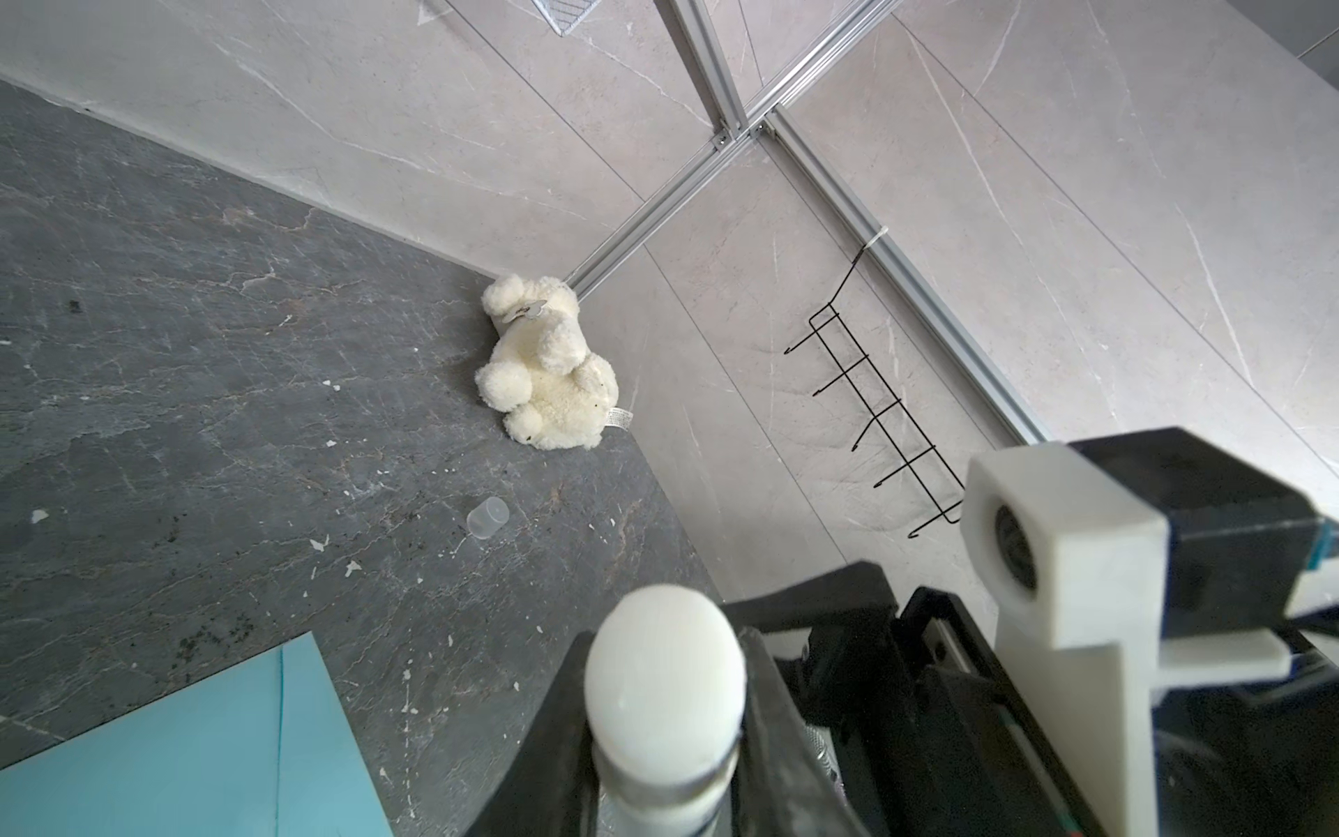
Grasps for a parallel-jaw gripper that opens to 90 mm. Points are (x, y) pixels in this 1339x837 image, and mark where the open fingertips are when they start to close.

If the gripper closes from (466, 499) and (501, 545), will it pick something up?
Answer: Yes

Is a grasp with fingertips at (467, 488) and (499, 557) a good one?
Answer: Yes

